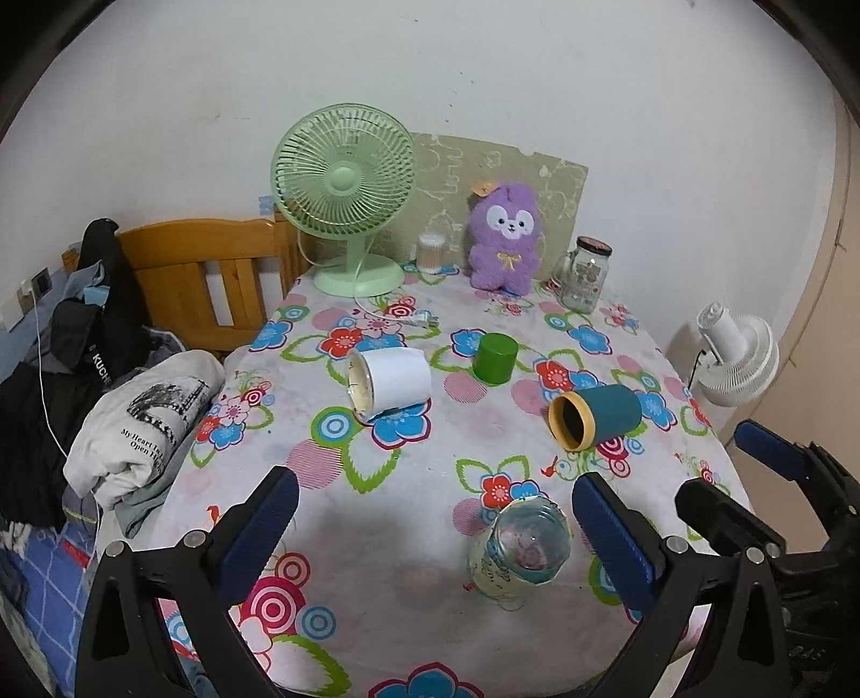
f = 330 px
Q: The purple plush toy at (506,239) is bigger than the white cup at (390,384) in real life: false or true?
A: True.
Q: Suppose a lens blur is added that grows stronger with distance from the camera. Which of the purple plush toy at (506,239) or the white cup at (390,384) would be more blurred?
A: The purple plush toy.
Q: Taking horizontal pixel position as a number rising toward the right, does the green cup at (495,350) score higher than the green fan at (347,199)?
A: Yes.
Q: With x increasing to the right across the image, is the x-coordinate of the green fan at (347,199) greater than that of the purple plush toy at (506,239)?
A: No.
